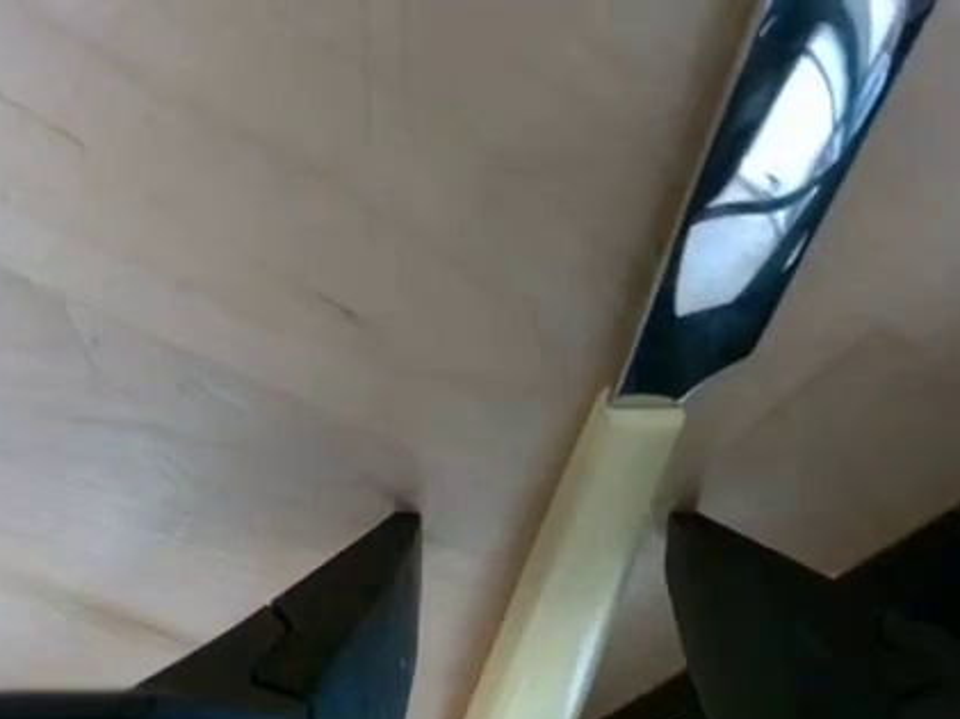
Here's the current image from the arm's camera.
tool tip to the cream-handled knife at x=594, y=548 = 0.4 inches
